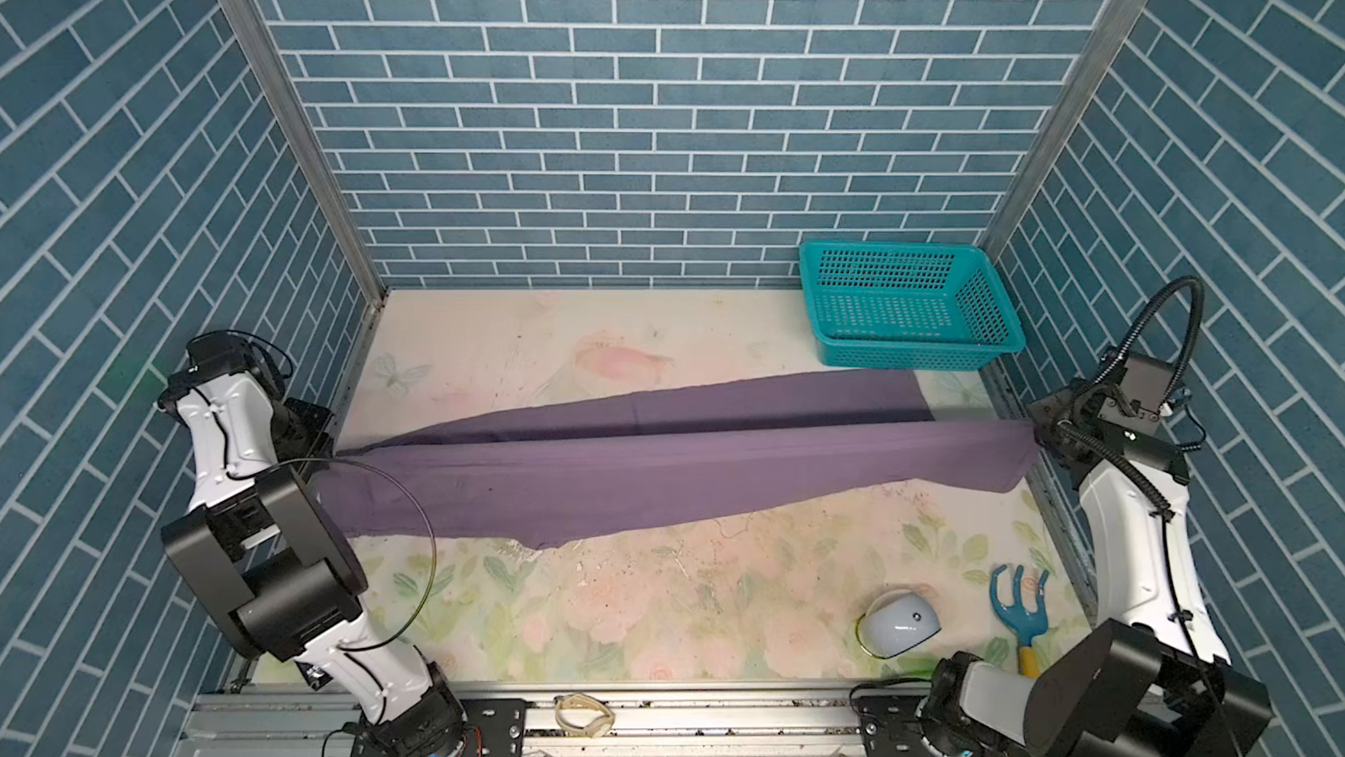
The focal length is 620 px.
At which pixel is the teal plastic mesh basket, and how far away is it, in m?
(866, 305), 1.225 m
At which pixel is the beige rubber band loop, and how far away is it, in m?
(599, 721), 0.752 m
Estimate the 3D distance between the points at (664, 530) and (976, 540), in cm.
45.9
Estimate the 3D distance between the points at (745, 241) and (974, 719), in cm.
81.6
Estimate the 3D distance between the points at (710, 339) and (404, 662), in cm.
73.8
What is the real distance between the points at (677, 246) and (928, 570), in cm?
68.4
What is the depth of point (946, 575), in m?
0.893
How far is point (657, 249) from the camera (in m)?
1.199
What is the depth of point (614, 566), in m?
0.886
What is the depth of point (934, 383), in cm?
110.9
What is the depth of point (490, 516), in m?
0.908
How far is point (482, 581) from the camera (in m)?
0.876
